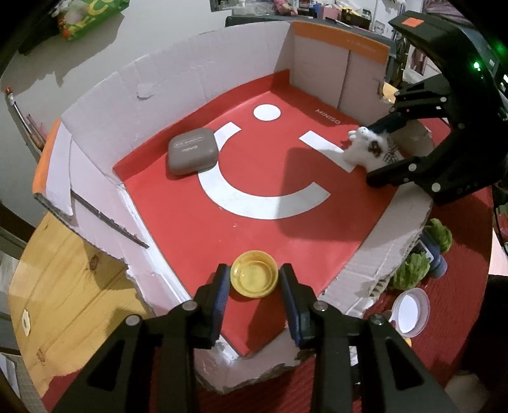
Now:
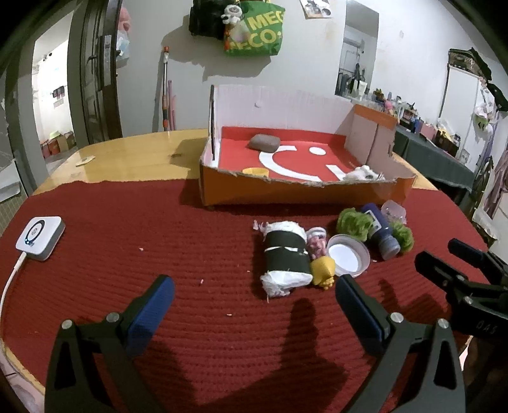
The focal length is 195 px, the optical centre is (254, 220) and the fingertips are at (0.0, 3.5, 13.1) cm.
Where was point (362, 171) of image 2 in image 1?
[362, 139]
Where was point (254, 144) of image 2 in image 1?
[180, 168]
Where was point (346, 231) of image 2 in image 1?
[407, 288]
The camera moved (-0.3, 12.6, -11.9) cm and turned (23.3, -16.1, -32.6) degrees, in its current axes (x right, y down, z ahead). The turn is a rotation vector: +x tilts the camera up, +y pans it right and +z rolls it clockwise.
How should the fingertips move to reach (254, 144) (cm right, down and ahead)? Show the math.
Same point in image 1: (180, 168)
Lens distortion: small
Corrected for the turn = (180, 168) rotated by (-23.3, 16.1, 32.6) degrees = (252, 232)
Disparity in y = 232 - 144 = 88 px
Pixels from centre = 232 - 220 = 12 px
Depth = (focal length * move down - pixels from centre * move ahead) / disparity = (195 * 12.6 - 12 * (-11.9)) / 88 = (2457 - (-142.8)) / 88 = 2599.8 / 88 = 29.5 cm
Right of the camera ~ 0.0 cm
Down from the camera ~ -12.1 cm
From the fingertips = (right, down, depth) - fingertips = (0.0, -12.1, 29.5) - (0.0, 3.5, 13.1) = (0.0, -15.6, 16.4) cm
Between the fingers? no
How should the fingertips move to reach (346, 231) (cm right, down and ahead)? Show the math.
Same point in image 1: (407, 288)
Lens distortion: too large to triangulate
Depth by eye ~ 15.8 cm
Right of the camera ~ 8.1 cm
Down from the camera ~ 1.0 cm
From the fingertips = (right, down, depth) - fingertips = (8.1, 1.0, 15.8) - (0.0, 3.5, 13.1) = (8.1, -2.5, 2.7) cm
Between the fingers? no
